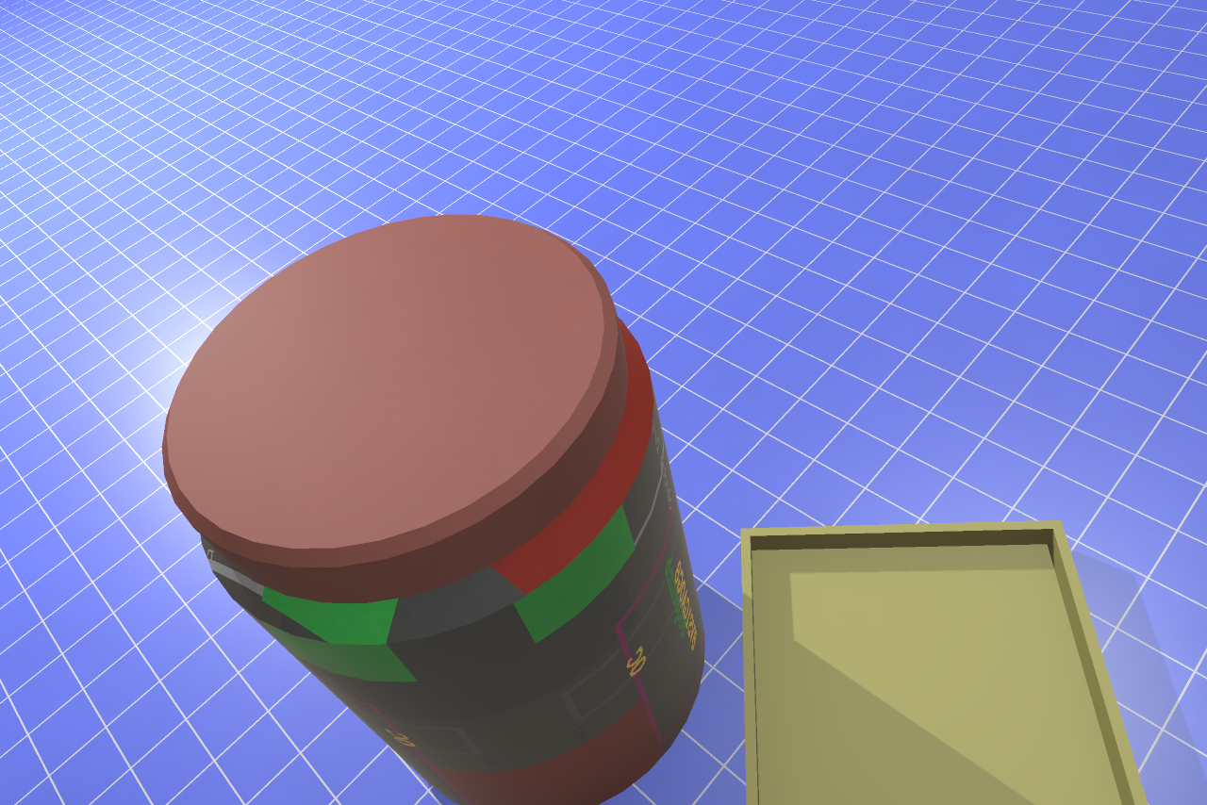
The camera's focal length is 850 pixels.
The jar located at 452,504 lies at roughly 5 inches from the camera.
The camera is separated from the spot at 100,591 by 11 inches.
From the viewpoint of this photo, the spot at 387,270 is 6 inches away.
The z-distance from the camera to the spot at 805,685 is 9 inches.
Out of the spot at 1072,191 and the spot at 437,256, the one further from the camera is the spot at 1072,191.
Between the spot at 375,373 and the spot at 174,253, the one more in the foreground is the spot at 375,373.
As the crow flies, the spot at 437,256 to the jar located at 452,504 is 2 inches.
